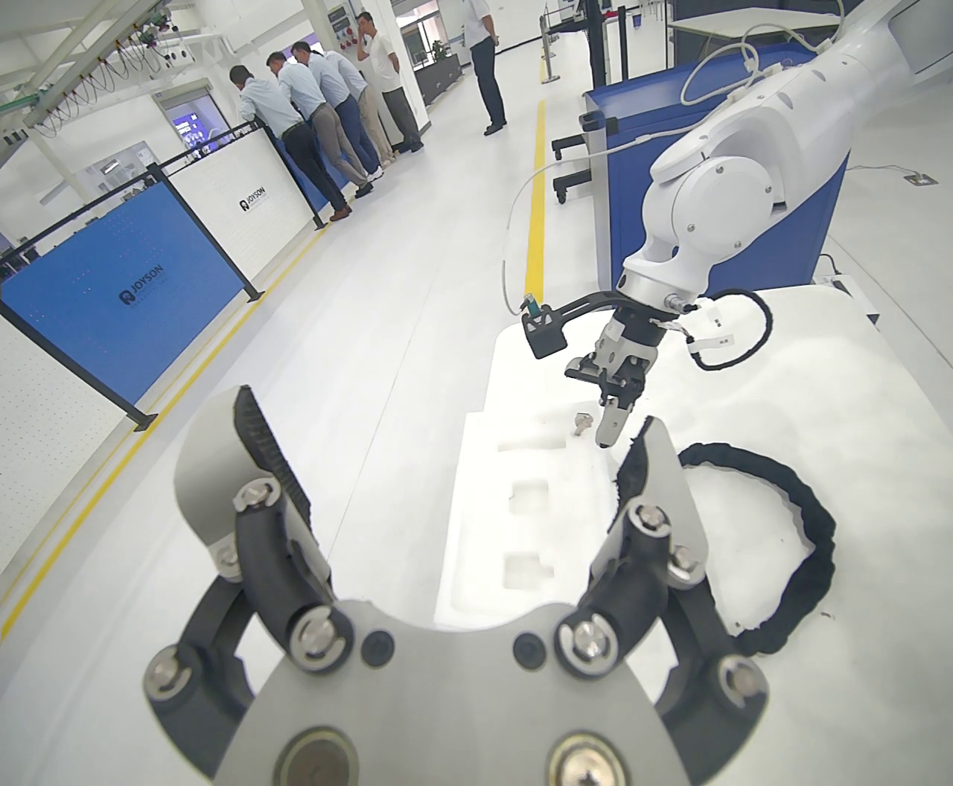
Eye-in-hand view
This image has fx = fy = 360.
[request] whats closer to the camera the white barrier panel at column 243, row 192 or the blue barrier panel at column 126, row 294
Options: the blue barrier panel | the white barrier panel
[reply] the blue barrier panel
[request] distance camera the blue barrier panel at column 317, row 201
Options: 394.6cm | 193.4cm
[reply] 394.6cm
